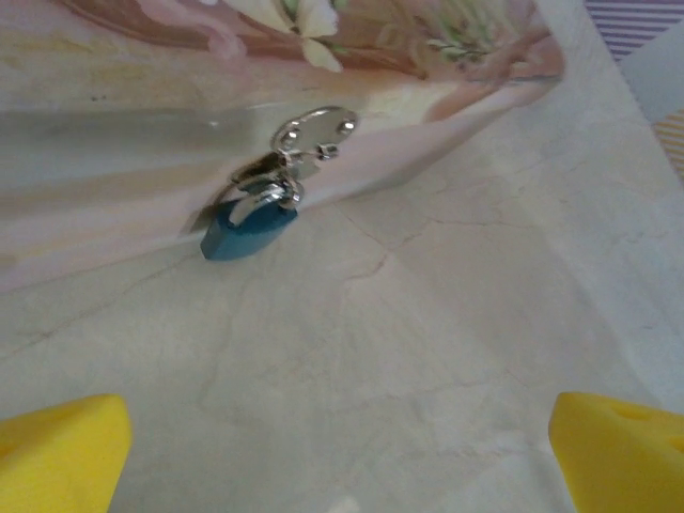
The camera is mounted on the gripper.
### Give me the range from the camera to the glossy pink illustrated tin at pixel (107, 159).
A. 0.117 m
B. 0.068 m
B

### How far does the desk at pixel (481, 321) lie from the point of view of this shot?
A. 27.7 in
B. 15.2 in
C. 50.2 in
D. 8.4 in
D

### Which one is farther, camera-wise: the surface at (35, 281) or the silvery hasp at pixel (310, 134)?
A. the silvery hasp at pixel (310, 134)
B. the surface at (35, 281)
B

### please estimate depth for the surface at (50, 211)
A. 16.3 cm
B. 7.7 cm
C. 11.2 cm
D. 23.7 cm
B

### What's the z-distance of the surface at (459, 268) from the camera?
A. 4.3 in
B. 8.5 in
B

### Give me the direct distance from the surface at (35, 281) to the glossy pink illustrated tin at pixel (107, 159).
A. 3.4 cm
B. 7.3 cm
B

